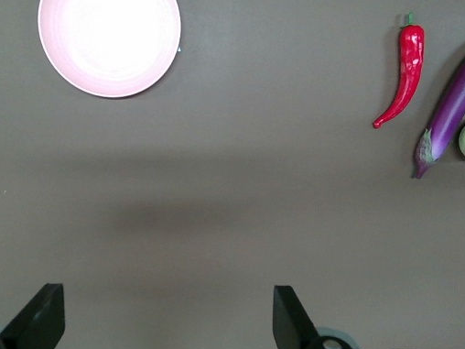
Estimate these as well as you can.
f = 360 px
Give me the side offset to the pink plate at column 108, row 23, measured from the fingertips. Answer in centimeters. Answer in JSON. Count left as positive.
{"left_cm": 11.1}

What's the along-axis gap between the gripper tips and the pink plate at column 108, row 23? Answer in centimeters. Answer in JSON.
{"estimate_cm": 36.4}

